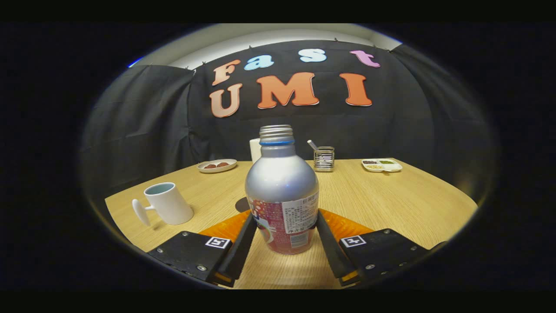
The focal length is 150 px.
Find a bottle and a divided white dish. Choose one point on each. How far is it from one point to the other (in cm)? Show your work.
Bottle: pixel (282, 195), depth ≈ 9.7 cm
Divided white dish: pixel (382, 164), depth ≈ 40.8 cm
Difference in the image plane ≈ 29.6 cm
Depth difference = 40.8 - 9.7 = 31.1 cm
Distance = √(difference in the image plane² + depth difference²) = √(29.6² + 31.1²) = 42.9 cm
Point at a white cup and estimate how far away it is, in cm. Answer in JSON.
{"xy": [167, 203], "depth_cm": 15.4}
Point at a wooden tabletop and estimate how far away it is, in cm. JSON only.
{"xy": [391, 200], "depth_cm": 21.6}
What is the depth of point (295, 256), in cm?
12.8
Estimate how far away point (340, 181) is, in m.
0.328
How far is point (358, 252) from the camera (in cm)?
5.7
